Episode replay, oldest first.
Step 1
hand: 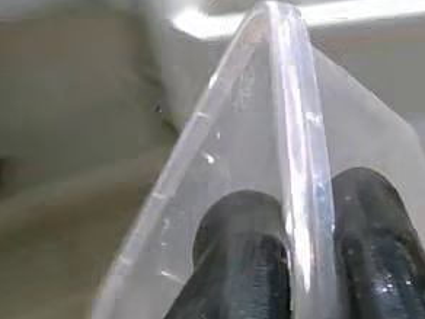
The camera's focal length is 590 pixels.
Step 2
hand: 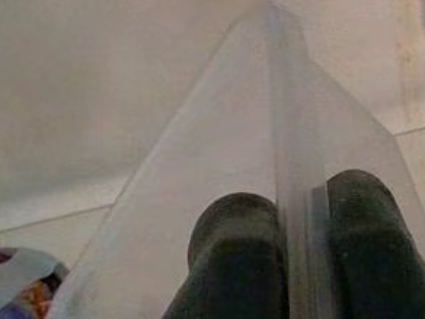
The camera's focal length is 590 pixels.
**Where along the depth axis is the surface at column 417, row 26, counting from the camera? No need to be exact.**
about 32 cm

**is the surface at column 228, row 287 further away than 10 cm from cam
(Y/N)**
N

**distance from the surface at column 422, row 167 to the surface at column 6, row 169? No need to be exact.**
about 27 cm

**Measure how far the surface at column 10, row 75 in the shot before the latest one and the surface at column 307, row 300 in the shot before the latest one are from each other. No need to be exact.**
about 87 cm

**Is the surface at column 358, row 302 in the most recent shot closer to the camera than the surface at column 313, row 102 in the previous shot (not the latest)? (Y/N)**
Y

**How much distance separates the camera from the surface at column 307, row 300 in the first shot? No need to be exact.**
about 7 cm

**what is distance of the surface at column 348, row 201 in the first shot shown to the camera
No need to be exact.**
about 8 cm

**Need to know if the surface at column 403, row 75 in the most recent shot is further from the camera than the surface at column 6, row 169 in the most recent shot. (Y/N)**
N

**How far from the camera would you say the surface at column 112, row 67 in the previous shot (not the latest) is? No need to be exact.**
about 88 cm

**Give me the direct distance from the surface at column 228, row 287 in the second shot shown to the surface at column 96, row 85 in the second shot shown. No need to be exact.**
about 30 cm

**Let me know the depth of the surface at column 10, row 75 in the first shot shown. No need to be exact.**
about 87 cm

